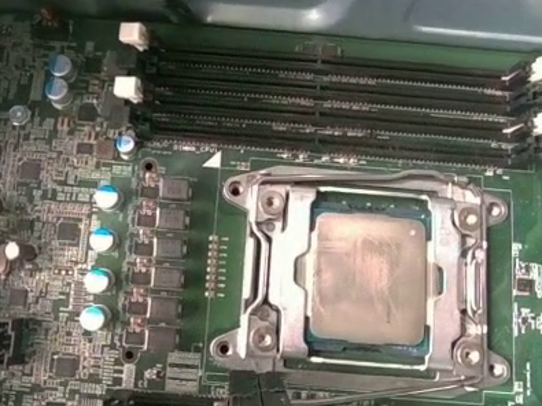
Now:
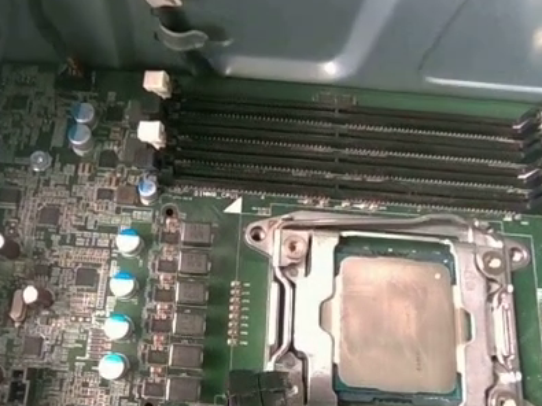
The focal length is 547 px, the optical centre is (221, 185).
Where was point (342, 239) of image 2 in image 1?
[319, 194]
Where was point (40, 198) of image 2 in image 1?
[21, 152]
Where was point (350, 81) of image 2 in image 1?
[335, 29]
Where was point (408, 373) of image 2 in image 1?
[377, 326]
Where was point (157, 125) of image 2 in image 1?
[133, 80]
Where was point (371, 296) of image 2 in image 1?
[345, 252]
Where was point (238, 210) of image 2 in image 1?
[217, 164]
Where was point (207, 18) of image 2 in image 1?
out of view
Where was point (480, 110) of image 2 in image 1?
[470, 60]
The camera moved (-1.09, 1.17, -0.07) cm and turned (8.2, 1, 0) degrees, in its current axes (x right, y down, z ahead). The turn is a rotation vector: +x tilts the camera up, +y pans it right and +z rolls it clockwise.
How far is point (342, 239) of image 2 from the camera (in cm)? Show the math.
In image 1: (319, 194)
Lens distortion: small
Without the rotation = (319, 194) rotated by (-8.2, -1, 0) degrees = (310, 273)
Disparity in y = 273 - 239 = 34 px
Pixels from centre = 273 - 185 = 88 px
Depth = (focal length * move down - pixels from centre * move ahead) / disparity = (547 * 1.17 - 88 * (-0.07)) / 34 = (639.99 - (-6.16)) / 34 = 646.15 / 34 = 19.0 cm
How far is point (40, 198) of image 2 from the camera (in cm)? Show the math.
In image 1: (21, 152)
Lens distortion: small
Without the rotation = (21, 152) rotated by (-8.2, -1, 0) degrees = (10, 230)
Disparity in y = 230 - 198 = 32 px
Pixels from centre = 230 - 185 = 45 px
Depth = (focal length * move down - pixels from centre * move ahead) / disparity = (547 * 1.17 - 45 * (-0.07)) / 32 = (639.99 - (-3.15)) / 32 = 643.14 / 32 = 20.1 cm
